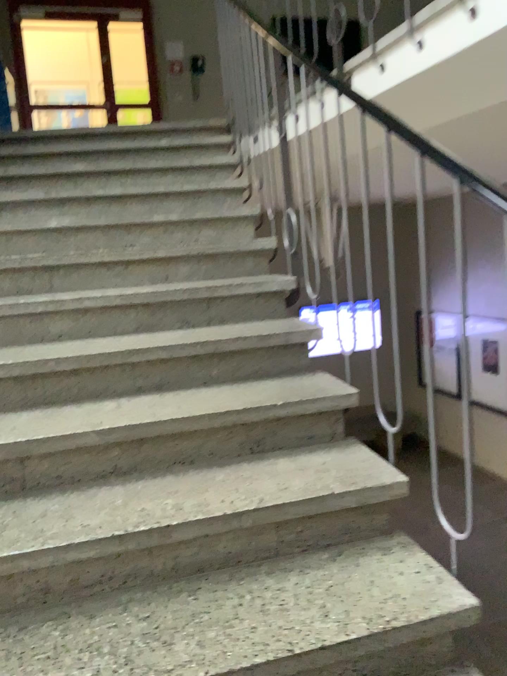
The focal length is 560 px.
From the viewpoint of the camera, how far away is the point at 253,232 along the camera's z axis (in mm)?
2643

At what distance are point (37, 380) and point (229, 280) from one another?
802 millimetres

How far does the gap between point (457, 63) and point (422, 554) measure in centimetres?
184

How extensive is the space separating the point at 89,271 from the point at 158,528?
4.47 ft

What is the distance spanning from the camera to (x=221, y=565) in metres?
1.37

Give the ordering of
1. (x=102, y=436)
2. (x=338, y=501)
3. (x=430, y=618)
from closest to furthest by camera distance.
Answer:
(x=430, y=618), (x=338, y=501), (x=102, y=436)

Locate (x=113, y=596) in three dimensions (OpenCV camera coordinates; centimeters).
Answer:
(-31, 60, 128)

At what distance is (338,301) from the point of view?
1786mm

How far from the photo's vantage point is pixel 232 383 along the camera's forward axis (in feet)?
6.20

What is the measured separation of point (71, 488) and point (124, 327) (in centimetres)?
73

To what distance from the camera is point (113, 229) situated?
2.56 meters

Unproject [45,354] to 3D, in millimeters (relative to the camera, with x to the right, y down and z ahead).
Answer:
(-672, 75, 1827)

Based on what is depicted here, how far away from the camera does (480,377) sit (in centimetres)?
115

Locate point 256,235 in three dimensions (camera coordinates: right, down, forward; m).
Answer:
(0.02, -0.44, 2.61)

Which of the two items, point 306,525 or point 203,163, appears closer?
point 306,525

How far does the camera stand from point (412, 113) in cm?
273

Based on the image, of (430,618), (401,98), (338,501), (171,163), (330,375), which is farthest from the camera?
(171,163)

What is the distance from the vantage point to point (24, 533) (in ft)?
4.22

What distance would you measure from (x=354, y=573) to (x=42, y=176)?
266cm

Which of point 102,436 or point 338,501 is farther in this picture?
point 102,436

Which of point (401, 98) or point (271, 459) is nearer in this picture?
point (271, 459)

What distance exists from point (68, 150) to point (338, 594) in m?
3.08

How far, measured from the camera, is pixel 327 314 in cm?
182
